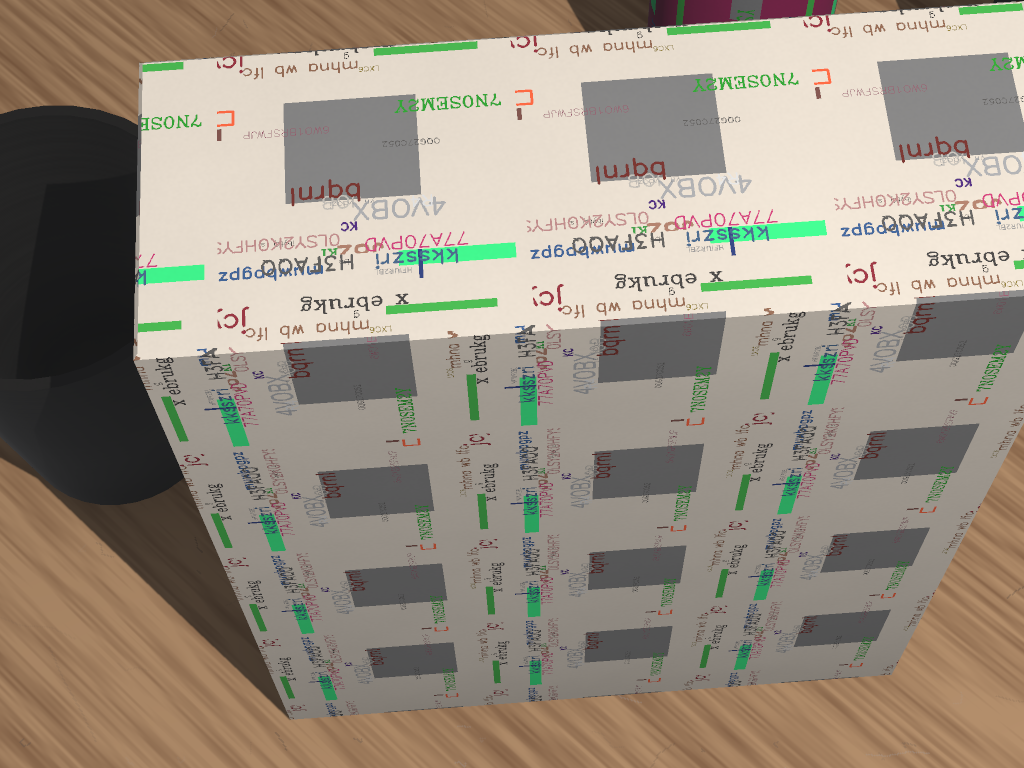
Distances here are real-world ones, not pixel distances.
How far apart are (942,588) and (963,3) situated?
199mm

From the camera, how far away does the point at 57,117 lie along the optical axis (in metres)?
0.474

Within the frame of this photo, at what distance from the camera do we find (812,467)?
0.375 meters

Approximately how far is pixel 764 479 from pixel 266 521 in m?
0.100

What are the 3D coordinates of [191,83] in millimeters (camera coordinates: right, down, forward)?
(-57, -54, 338)

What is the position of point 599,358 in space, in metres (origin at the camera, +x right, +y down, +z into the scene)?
(0.015, -0.004, 0.326)

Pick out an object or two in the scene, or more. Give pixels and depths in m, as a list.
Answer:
- box (588, 346): 0.322 m

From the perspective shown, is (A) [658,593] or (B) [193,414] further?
(A) [658,593]

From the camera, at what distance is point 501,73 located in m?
0.338

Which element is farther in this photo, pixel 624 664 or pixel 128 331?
pixel 128 331

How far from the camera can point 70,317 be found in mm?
540

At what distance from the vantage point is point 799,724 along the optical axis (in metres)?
0.500

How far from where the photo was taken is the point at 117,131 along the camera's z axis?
18.63 inches

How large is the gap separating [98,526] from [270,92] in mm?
225

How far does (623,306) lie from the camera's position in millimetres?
316

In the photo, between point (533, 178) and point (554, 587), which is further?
point (554, 587)

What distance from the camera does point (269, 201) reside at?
1.072ft

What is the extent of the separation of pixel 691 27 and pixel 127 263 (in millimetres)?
230
